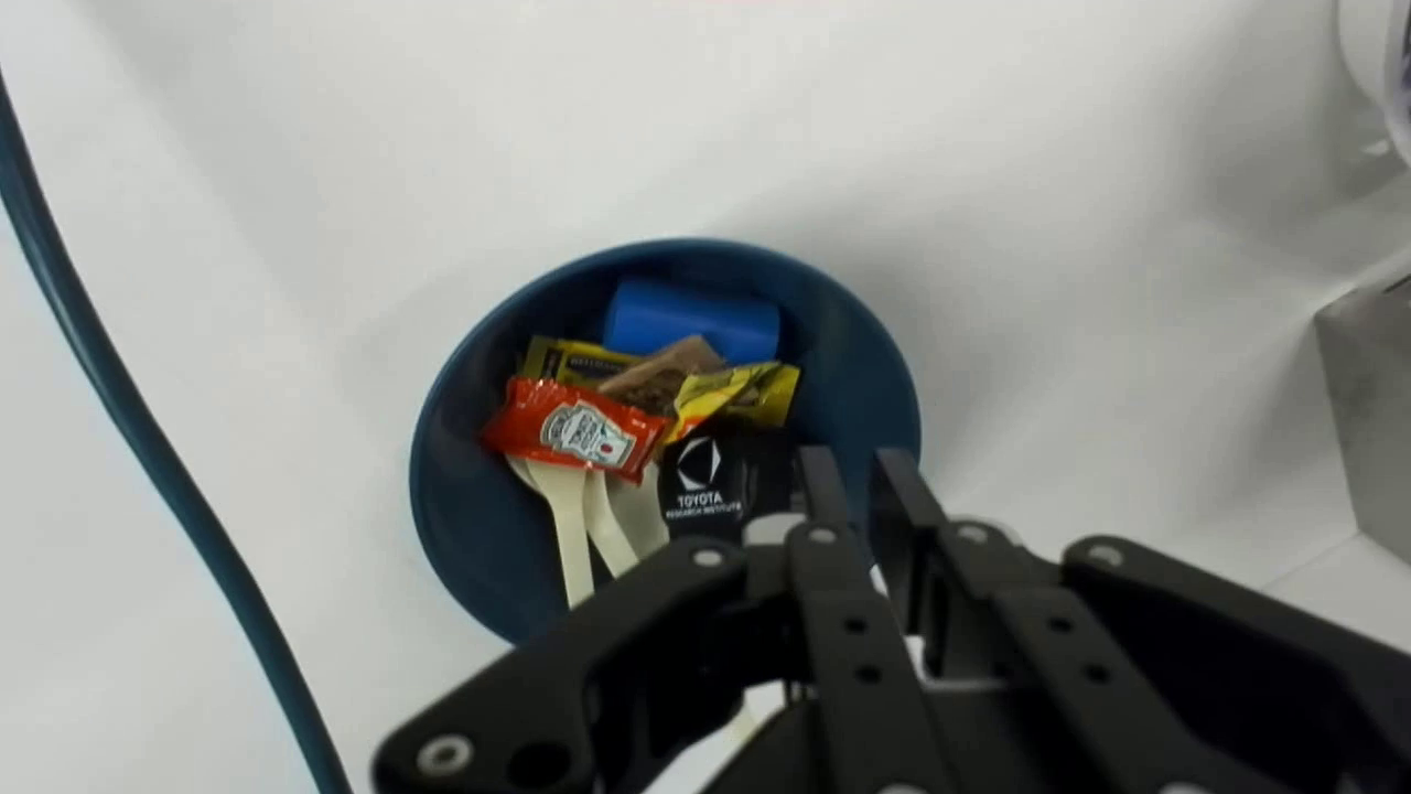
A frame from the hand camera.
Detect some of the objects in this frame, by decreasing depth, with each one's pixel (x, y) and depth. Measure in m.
1. yellow mustard packet: [762, 394], 0.317 m
2. beige plastic spoon: [636, 510], 0.316 m
3. beige plastic spoon: [605, 532], 0.309 m
4. beige plastic spoon: [562, 487], 0.306 m
5. yellow mustard packet: [580, 364], 0.297 m
6. dark blue bowl: [489, 539], 0.295 m
7. black Toyota packet: [725, 474], 0.295 m
8. brown sugar packet: [652, 385], 0.292 m
9. red ketchup packet: [551, 421], 0.286 m
10. blue cylinder: [644, 317], 0.279 m

